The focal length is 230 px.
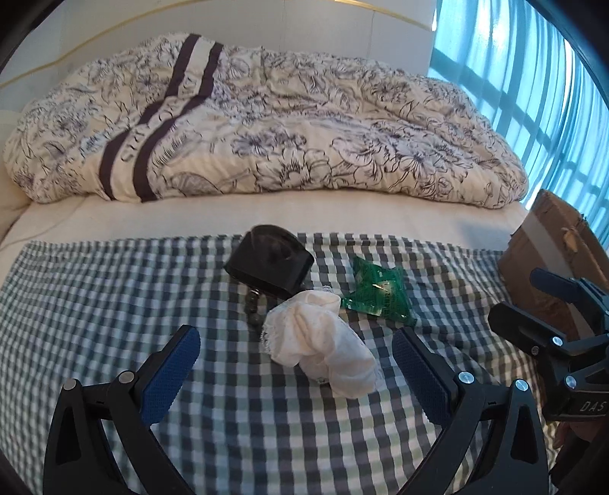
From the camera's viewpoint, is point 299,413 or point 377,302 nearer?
point 299,413

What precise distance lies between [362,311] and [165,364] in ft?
0.565

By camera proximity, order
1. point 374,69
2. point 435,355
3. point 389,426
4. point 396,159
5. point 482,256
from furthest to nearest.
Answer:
point 374,69 → point 396,159 → point 482,256 → point 389,426 → point 435,355

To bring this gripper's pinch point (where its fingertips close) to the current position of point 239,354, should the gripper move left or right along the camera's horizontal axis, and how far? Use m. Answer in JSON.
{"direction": "left", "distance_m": 0.045}

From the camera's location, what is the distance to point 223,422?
13.8 centimetres

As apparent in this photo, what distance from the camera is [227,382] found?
0.531 feet

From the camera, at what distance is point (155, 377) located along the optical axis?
0.216ft

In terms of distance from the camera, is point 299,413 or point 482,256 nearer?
point 299,413

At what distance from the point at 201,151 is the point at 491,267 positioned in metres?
0.479

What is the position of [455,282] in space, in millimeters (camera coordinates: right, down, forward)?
(192, 26, 234)

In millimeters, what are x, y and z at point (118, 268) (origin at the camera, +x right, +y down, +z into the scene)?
(-213, 8, 224)

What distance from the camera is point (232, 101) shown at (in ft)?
1.604

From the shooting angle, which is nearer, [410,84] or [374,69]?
[410,84]

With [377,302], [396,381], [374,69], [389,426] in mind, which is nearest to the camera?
[389,426]

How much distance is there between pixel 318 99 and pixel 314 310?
0.548 metres

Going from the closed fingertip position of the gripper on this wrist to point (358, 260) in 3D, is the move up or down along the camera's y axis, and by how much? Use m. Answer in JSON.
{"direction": "up", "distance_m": 0.036}

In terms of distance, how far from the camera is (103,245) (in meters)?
0.241

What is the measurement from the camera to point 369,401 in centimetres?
15.7

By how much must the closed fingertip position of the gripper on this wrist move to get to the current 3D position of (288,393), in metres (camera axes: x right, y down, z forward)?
(-0.005, 0.066, 0.029)

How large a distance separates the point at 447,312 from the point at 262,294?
201 millimetres

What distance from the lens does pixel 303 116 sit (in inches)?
16.03

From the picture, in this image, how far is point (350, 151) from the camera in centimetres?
32.5

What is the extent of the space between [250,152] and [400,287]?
27.1 cm

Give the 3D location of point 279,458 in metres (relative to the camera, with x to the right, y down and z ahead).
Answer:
(-0.011, 0.140, 0.122)

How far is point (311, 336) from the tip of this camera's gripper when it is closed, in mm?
27

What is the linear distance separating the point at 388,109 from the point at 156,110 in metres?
0.570

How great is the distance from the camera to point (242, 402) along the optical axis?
0.497 ft
